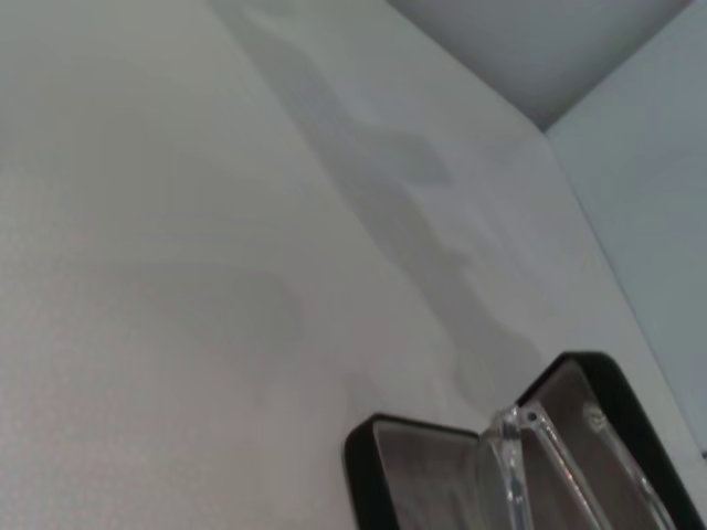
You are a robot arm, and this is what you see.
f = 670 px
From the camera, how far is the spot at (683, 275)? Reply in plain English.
49.7 cm, roughly.
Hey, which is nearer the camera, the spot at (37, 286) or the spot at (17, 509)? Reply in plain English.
The spot at (17, 509), I think.
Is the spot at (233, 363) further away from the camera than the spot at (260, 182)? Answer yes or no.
No
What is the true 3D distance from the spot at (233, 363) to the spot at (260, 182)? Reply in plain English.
My estimate is 9.0 cm.
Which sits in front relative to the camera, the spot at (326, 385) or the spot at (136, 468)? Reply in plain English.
The spot at (136, 468) is closer to the camera.
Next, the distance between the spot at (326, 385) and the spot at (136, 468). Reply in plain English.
7.7 cm
